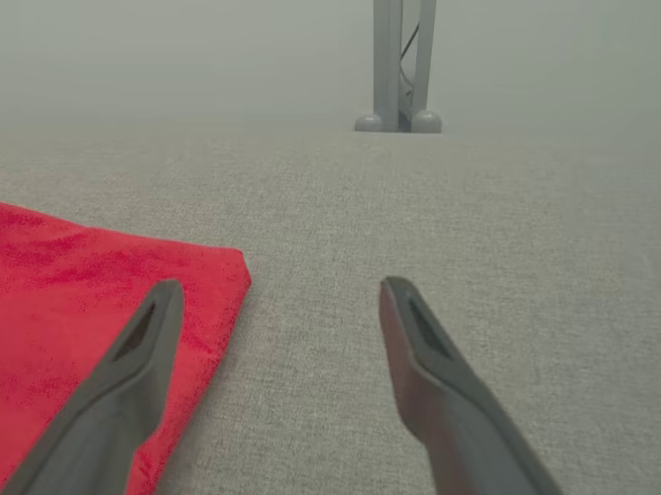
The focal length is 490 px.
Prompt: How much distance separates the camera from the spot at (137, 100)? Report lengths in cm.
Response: 71 cm

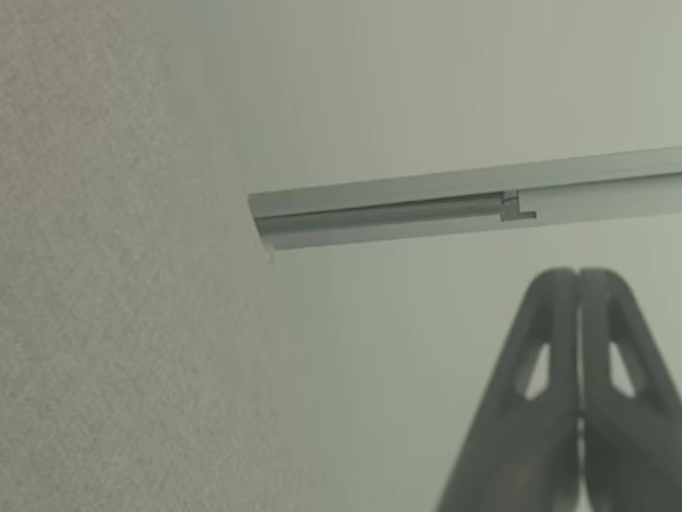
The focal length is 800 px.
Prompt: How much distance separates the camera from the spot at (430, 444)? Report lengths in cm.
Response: 94 cm

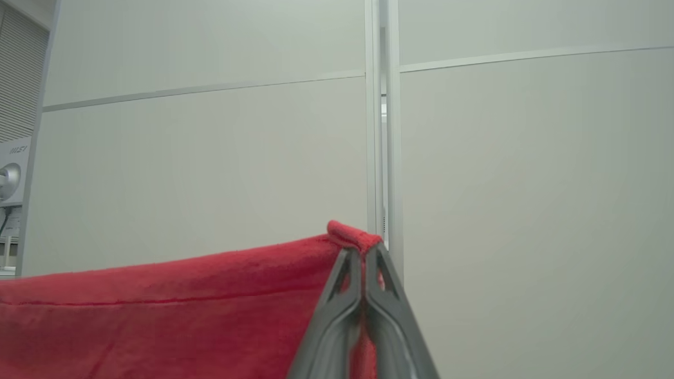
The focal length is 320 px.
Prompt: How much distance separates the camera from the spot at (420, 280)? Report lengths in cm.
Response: 67 cm

